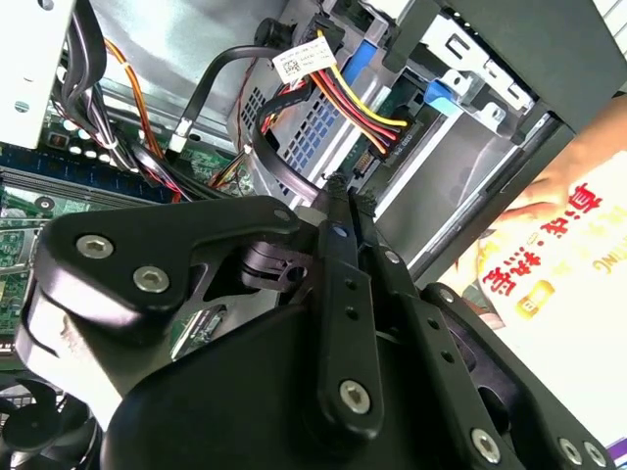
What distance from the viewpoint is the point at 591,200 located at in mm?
635

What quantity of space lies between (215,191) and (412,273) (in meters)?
0.138

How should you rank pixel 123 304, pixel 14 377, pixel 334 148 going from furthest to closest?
pixel 14 377
pixel 334 148
pixel 123 304

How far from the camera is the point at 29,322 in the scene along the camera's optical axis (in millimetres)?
75

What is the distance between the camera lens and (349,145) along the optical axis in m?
0.184

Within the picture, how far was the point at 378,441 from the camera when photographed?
0.217ft

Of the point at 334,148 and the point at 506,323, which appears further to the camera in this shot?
the point at 506,323

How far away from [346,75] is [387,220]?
118 mm

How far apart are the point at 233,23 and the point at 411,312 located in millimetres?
248

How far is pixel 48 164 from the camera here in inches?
9.69

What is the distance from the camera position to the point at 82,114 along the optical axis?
192 millimetres

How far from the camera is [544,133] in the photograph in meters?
0.196

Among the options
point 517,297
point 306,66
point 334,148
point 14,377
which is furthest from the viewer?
point 517,297

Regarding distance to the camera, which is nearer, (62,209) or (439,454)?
(439,454)

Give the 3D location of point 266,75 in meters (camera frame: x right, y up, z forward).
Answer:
(-0.029, 0.103, 0.253)

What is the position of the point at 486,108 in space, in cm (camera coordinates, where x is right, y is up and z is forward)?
(8.4, 6.0, 18.5)

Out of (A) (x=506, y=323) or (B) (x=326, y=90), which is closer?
(B) (x=326, y=90)

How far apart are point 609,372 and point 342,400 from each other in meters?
0.820

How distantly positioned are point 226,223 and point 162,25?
0.218 metres

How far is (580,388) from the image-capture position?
27.27 inches

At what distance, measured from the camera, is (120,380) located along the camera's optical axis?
6.4cm

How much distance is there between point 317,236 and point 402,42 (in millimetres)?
76

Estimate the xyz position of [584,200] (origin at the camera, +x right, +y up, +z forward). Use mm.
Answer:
(454, 55, 641)
